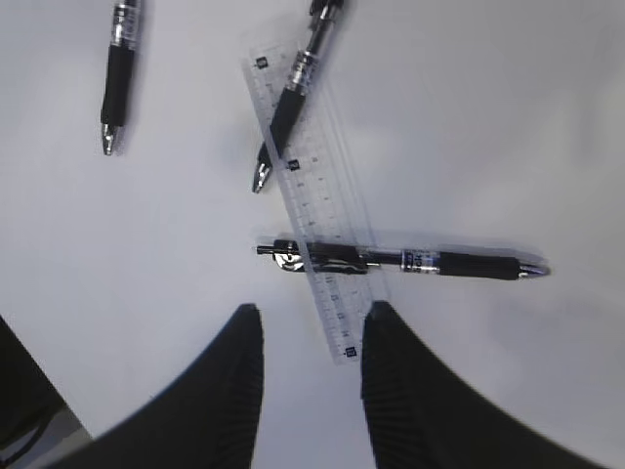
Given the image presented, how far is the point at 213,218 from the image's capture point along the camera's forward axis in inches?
10.10

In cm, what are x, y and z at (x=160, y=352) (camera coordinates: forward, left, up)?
(27.3, 8.7, -7.7)

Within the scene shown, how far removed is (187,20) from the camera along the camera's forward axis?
0.241m

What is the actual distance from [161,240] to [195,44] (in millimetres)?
104

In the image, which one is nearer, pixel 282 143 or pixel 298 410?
pixel 282 143

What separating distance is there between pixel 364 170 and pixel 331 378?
116mm

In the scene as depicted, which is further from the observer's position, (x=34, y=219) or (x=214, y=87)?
(x=34, y=219)

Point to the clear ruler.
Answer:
(322, 225)

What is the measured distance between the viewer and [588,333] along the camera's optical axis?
0.811 ft

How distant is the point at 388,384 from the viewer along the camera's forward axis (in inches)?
3.55

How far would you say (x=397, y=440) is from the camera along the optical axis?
0.082 m

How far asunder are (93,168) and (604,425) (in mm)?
304

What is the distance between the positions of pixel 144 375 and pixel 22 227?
0.351ft

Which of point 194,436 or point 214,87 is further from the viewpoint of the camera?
point 214,87

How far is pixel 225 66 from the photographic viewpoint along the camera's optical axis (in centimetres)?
24.3

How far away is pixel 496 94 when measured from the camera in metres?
0.233

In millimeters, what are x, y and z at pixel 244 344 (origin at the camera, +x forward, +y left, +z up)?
(93, 14, -25)

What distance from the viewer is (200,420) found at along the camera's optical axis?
7.0cm
